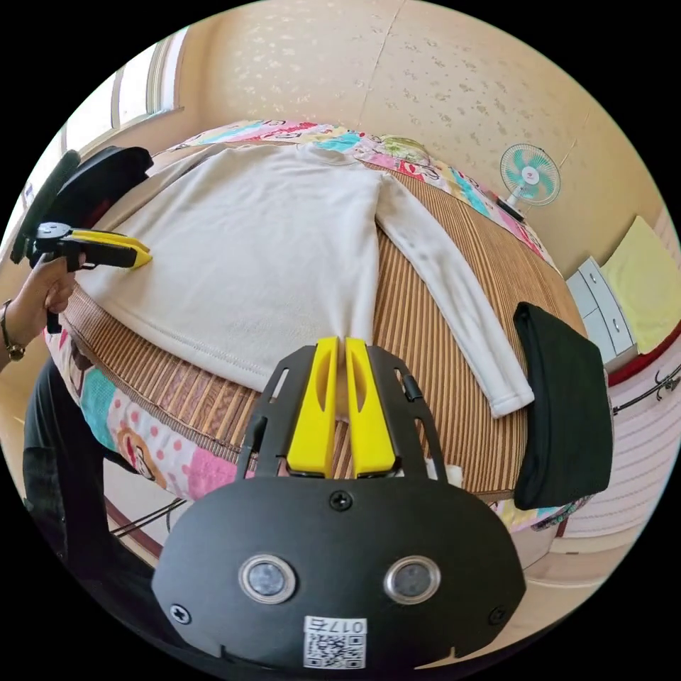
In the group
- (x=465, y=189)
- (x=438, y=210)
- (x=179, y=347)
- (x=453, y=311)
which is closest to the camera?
(x=179, y=347)

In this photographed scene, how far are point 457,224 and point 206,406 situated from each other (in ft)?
2.58

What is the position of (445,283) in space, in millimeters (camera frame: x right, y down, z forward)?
(191, -119, 325)

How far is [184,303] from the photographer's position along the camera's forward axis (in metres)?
0.21

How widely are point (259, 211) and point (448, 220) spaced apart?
56.6 cm

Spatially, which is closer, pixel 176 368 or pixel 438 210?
pixel 176 368

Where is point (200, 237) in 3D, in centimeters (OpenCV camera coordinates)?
(-24.5, -19.1, 26.2)

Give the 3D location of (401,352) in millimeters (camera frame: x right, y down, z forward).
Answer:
(82, 6, 261)

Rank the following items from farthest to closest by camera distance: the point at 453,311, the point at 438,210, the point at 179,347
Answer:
the point at 438,210
the point at 453,311
the point at 179,347

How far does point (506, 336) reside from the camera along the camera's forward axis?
33.6 centimetres

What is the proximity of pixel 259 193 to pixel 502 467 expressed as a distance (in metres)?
0.69

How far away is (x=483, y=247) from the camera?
489 mm

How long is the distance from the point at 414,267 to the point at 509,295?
32.7 centimetres

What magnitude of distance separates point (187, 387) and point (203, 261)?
19.1 cm

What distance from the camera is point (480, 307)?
1.038ft

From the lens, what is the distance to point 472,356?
27.6 centimetres

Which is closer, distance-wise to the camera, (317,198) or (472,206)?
(317,198)

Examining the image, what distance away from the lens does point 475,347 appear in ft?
0.92

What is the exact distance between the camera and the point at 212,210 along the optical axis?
28.7cm

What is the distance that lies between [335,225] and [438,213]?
17.59 inches

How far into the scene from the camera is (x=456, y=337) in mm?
290

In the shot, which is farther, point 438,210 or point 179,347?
point 438,210

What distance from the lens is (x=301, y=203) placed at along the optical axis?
1.109 ft
